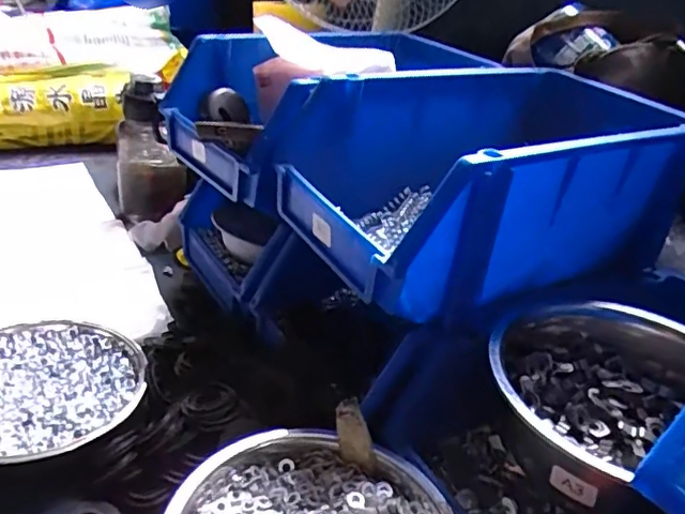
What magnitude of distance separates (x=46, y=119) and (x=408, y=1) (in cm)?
65.9

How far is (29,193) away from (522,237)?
88.5cm

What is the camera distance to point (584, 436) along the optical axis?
43.8cm

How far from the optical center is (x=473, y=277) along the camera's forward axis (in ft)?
1.499

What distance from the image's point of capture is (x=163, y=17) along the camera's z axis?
1396 mm

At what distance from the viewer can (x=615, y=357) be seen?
1.643 feet

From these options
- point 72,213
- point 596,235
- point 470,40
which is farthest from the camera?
point 72,213

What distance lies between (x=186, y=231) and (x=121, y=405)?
29.5 cm

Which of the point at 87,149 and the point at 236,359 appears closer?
the point at 236,359

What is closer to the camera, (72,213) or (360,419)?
(360,419)

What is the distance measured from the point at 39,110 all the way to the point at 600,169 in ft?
3.114

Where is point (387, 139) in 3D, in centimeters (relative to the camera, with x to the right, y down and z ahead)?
(4.7, -12.0, 61.5)

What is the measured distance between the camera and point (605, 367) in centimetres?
50.1

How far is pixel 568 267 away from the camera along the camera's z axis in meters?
0.531

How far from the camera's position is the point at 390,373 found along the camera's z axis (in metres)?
0.469

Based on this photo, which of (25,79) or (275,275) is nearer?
(275,275)

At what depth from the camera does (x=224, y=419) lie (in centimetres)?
48.7

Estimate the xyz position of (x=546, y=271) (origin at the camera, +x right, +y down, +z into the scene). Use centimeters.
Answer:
(17.6, 1.2, 51.6)

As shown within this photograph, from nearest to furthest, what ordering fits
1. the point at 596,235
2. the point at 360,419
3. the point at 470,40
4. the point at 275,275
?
the point at 360,419
the point at 596,235
the point at 275,275
the point at 470,40

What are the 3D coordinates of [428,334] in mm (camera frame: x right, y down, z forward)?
(68, 61, 469)

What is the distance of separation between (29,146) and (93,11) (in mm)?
464

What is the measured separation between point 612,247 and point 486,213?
19.3 centimetres

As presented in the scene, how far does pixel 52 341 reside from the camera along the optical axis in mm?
554
